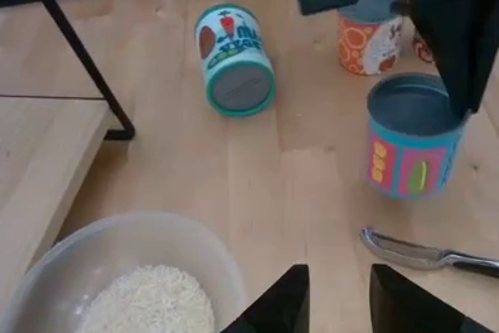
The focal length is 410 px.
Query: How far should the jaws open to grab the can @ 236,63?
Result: about 55 mm
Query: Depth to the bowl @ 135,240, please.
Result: about 287 mm
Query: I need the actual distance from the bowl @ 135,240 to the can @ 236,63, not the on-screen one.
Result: about 162 mm
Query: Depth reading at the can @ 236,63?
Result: about 335 mm
